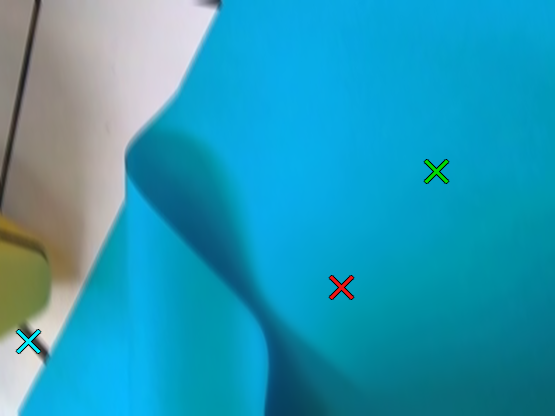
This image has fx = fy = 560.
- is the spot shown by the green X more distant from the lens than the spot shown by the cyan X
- no
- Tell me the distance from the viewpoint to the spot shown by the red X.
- 0.087 m
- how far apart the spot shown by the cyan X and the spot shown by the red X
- 0.110 m
